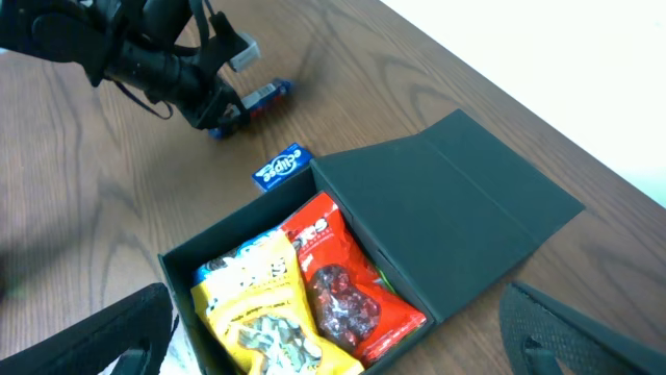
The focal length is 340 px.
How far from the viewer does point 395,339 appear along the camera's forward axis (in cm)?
28.7

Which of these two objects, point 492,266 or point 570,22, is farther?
point 570,22

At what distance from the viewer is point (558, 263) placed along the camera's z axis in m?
0.361

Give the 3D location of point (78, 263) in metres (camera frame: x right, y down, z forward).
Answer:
(-0.321, 0.099, 0.427)

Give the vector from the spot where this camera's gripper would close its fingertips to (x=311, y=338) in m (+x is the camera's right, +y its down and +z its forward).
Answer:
(-0.016, 0.097, 0.197)

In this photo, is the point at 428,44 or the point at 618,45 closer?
the point at 618,45

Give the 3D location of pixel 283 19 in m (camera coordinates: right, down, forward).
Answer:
(-0.090, -0.322, 0.652)

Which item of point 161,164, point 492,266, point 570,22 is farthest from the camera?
point 161,164

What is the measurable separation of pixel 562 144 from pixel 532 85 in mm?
92

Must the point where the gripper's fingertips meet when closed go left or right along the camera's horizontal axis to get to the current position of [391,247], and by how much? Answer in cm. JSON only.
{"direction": "right", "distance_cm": 5.8}

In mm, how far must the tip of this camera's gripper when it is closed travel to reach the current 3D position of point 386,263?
221

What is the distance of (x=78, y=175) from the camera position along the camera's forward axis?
503 millimetres

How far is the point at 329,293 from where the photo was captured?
0.311 m

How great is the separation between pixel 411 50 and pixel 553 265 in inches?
15.21

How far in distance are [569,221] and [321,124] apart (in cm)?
33.7

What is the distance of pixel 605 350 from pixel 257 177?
1.316 feet

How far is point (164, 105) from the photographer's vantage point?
560 millimetres

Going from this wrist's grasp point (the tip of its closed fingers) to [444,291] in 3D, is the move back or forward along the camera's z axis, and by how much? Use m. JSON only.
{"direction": "forward", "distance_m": 0.199}

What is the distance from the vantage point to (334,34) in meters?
0.609

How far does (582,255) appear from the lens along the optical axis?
0.362 meters

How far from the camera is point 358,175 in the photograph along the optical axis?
0.372 meters

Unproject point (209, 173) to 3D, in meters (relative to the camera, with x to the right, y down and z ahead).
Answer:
(-0.170, -0.017, 0.477)

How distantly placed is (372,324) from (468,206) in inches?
7.18

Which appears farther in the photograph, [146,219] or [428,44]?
[428,44]

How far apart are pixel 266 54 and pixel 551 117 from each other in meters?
0.461

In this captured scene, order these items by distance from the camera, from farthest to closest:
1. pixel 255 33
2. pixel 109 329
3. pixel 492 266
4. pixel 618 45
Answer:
pixel 255 33 > pixel 618 45 > pixel 492 266 > pixel 109 329

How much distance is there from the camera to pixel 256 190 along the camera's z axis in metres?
0.453
